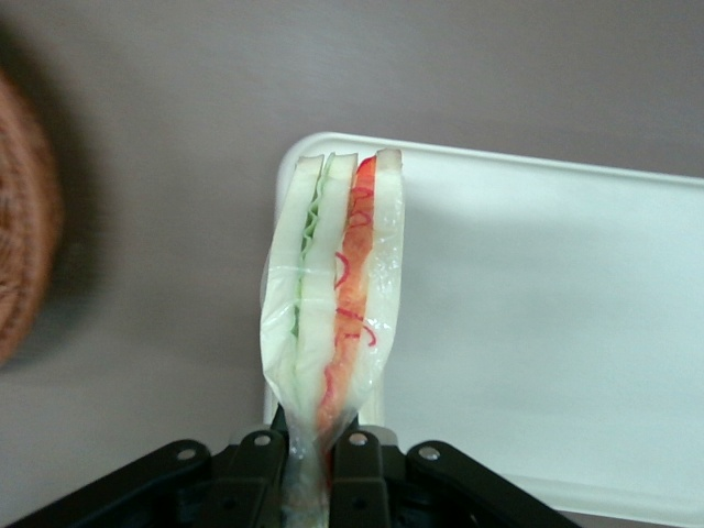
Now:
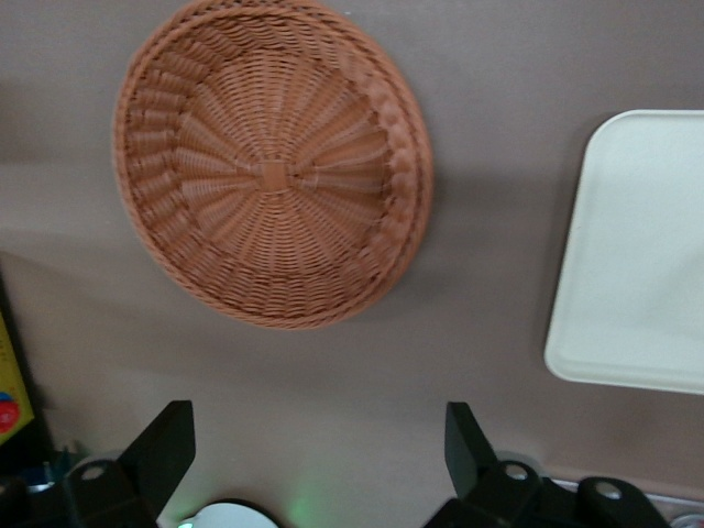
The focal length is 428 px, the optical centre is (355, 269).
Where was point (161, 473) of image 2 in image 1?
on the gripper
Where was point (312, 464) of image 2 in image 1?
out of view
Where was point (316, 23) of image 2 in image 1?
out of view
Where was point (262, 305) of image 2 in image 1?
out of view
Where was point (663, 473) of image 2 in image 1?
out of view
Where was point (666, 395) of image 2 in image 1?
hidden
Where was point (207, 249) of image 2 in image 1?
out of view
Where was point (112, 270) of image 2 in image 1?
out of view
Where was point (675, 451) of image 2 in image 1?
out of view
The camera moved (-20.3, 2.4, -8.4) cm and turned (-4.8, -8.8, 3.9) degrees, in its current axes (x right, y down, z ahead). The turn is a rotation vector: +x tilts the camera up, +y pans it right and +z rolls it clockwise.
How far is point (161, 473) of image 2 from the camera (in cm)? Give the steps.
In image 1: it moves with the camera, so can't triangulate
Depth ≈ 12.2 cm
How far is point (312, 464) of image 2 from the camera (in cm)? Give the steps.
In image 1: out of view, so can't triangulate
Depth ≈ 57.2 cm
